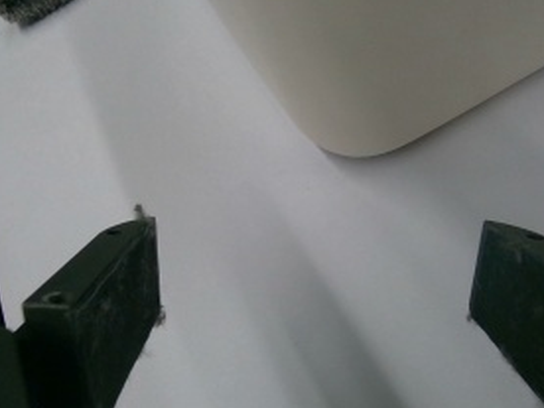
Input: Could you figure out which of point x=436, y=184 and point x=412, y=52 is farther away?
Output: Point x=412, y=52
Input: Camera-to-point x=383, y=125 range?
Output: ~19.4 cm
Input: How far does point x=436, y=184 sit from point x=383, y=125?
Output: ~3.7 cm
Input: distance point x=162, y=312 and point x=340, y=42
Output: ~16.0 cm
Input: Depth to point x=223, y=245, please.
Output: ~19.0 cm
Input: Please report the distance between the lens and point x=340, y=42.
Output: ~22.4 cm
